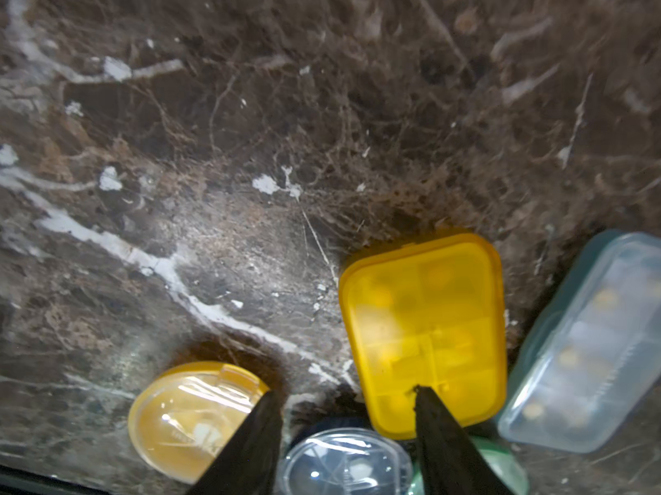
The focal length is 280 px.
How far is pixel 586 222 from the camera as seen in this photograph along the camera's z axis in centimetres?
12.4

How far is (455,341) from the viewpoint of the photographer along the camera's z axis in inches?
4.79

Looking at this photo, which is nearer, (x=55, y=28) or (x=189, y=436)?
(x=55, y=28)

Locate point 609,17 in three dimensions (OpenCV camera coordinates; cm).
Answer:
(10.6, -8.1, 9.7)

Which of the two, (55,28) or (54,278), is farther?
(54,278)

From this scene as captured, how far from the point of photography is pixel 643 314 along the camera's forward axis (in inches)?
4.58

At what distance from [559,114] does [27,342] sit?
0.267 metres

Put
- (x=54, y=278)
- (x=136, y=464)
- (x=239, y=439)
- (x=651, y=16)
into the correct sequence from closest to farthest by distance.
1. (x=239, y=439)
2. (x=651, y=16)
3. (x=54, y=278)
4. (x=136, y=464)

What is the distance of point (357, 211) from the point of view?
12.4 centimetres

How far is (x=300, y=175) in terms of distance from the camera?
0.119 meters

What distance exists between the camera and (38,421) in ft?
0.553

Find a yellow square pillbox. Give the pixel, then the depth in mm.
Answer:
(424,330), 121 mm

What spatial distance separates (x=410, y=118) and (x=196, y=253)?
0.357 ft

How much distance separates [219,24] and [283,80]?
0.089 ft

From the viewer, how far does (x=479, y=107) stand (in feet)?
0.356

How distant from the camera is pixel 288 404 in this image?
0.163 meters

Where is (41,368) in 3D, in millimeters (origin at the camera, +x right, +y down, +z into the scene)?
(-150, 59, 155)

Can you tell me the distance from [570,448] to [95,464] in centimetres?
28.1
